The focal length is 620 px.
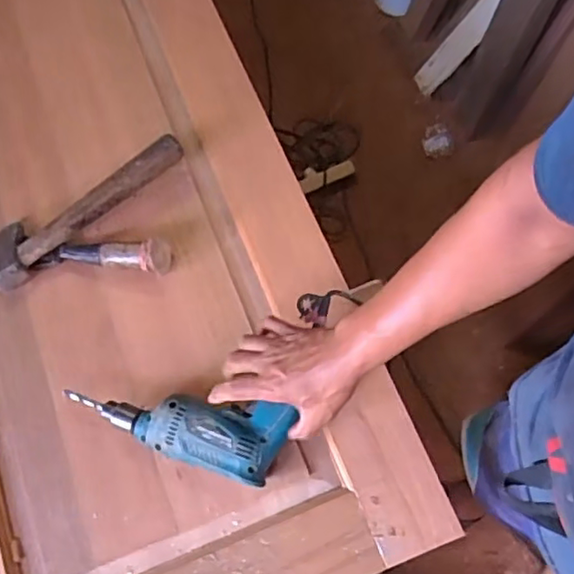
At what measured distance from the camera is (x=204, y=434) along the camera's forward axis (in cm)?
70.1

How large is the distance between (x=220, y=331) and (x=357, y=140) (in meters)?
1.214

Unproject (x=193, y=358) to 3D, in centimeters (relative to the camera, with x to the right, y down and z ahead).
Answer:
(-11.9, 9.4, 80.3)

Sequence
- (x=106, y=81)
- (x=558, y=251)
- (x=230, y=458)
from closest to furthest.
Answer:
(x=558, y=251)
(x=230, y=458)
(x=106, y=81)

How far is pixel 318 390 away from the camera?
0.622 meters

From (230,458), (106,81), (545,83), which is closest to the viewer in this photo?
(230,458)

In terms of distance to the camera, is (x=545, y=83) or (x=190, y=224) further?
(x=545, y=83)

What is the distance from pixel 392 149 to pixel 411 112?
0.486 feet

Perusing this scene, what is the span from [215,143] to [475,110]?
3.651 feet

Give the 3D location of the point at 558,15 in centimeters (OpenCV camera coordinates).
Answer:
(67.3, -66.6, 154.4)

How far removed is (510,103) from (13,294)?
1408mm

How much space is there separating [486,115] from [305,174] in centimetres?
53.2

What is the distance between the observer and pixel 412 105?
193.6 centimetres

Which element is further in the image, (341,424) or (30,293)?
(30,293)

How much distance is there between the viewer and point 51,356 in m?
0.836

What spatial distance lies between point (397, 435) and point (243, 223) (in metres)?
0.350

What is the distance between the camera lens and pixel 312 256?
816 millimetres

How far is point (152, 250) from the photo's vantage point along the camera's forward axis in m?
0.823

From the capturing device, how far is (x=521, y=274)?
0.513m

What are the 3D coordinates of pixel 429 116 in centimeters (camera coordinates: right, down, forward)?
(43.8, -51.6, 191.3)

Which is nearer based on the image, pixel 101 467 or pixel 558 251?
pixel 558 251

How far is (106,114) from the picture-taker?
100.3 cm

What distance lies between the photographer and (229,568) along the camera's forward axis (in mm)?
678
